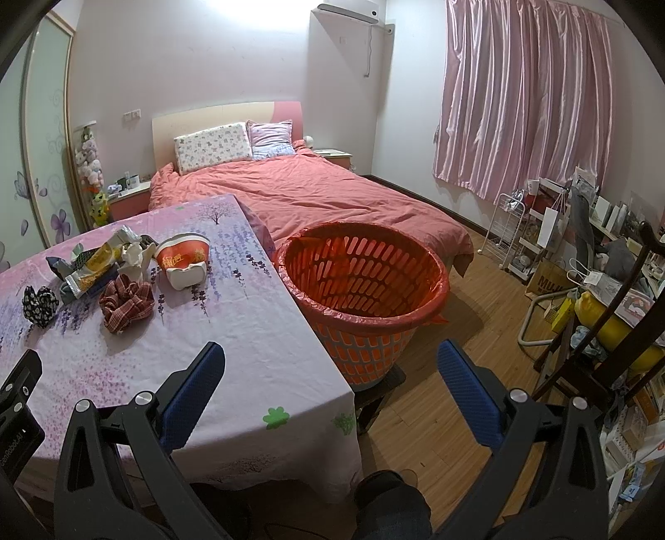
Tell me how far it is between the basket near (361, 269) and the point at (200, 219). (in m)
about 0.4 m
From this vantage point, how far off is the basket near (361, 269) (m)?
about 0.6 m
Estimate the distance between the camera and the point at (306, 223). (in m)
about 1.1 m
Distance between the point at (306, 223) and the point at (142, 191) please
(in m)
about 1.6 m
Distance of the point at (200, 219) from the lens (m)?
about 0.5 m
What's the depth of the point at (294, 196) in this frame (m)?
about 1.4 m
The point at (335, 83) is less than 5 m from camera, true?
yes
